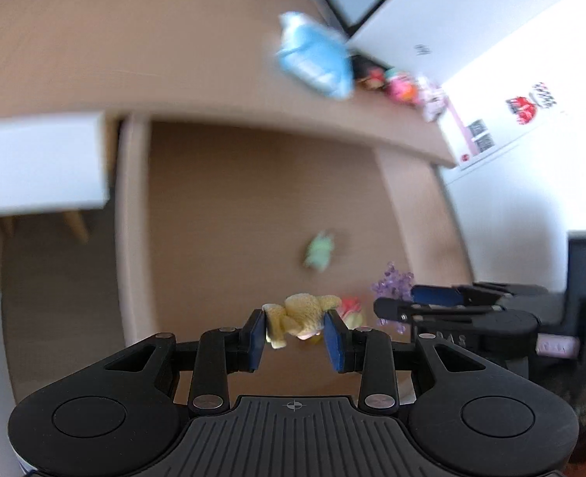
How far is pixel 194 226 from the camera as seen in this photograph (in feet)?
0.998

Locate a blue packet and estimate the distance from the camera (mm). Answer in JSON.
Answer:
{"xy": [315, 71], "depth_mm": 264}

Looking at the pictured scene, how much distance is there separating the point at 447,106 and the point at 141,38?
0.473 metres

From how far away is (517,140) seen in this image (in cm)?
32.6

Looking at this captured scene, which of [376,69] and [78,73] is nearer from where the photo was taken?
[78,73]

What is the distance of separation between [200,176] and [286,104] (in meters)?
0.129

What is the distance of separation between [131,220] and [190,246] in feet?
0.355

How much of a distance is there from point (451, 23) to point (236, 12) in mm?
295

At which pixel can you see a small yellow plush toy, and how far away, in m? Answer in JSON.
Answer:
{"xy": [300, 316], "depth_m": 0.132}

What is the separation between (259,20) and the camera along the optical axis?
305 mm

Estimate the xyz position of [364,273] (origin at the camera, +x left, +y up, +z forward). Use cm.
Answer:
(-10.2, -5.0, 40.9)

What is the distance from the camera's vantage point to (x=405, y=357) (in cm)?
8.8

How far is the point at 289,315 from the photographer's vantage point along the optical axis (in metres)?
0.135

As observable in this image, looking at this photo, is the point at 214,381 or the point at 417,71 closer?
the point at 214,381

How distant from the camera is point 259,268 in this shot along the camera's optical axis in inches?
13.01

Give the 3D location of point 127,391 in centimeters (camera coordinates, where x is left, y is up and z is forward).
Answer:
(4.2, -3.8, 5.7)

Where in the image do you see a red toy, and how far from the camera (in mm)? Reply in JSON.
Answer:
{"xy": [351, 309], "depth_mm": 364}

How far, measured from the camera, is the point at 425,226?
0.453 m

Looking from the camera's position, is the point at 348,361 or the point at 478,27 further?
the point at 478,27

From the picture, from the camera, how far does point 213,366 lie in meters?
0.075
